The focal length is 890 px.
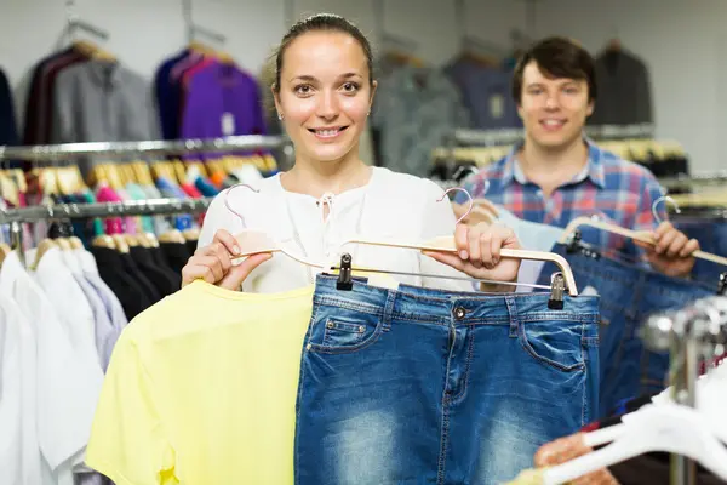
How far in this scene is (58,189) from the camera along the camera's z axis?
3.16 metres

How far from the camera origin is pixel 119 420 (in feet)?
4.60

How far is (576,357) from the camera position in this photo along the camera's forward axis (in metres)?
1.40

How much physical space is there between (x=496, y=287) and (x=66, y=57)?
3.34 m

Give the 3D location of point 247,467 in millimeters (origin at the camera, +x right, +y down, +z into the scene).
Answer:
(-184, 358, 1425)

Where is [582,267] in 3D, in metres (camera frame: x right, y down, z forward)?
(0.50, 0.06, 2.06)

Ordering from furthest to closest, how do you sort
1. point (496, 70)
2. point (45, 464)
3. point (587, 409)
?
point (496, 70), point (45, 464), point (587, 409)

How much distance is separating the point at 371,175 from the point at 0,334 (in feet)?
2.60

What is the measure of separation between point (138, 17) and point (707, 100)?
9.82ft

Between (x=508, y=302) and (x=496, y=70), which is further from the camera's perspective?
(x=496, y=70)

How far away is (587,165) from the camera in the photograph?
2.35 metres

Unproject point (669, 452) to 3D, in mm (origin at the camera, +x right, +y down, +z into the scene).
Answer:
(348, 239, 1018)

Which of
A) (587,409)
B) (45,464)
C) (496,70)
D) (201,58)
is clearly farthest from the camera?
(496,70)

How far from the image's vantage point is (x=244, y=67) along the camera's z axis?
195 inches

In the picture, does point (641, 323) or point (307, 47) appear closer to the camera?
point (307, 47)

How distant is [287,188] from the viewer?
168 centimetres

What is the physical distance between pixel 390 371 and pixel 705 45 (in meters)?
3.85

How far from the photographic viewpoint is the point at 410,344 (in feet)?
4.67

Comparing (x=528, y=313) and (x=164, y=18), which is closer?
(x=528, y=313)

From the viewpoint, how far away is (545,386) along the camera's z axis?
1409 millimetres

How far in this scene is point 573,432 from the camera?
1395 millimetres

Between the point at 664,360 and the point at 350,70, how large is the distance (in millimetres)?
1022

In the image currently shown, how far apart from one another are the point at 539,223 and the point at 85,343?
1173 mm
